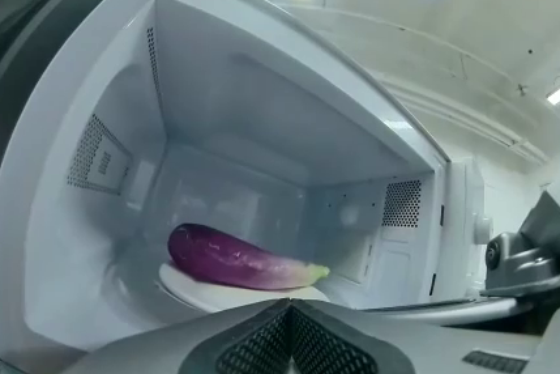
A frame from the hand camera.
Along the camera's viewing axis, the purple eggplant seen at 204,251 is 150 millimeters out.
To fit around the purple eggplant seen at 204,251, the fingers should spread 38 millimeters.
